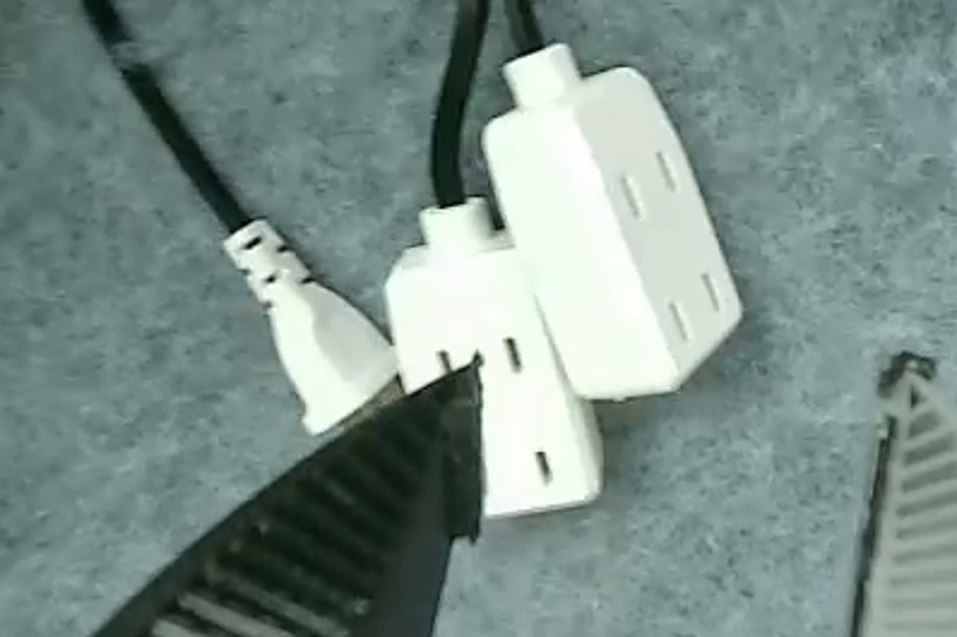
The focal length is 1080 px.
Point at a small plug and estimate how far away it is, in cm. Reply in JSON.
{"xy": [316, 352], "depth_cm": 19.2}
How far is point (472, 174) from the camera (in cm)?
19.5
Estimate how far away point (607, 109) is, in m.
0.167
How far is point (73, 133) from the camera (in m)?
0.202
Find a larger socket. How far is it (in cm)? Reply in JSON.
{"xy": [611, 234], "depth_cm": 16.4}
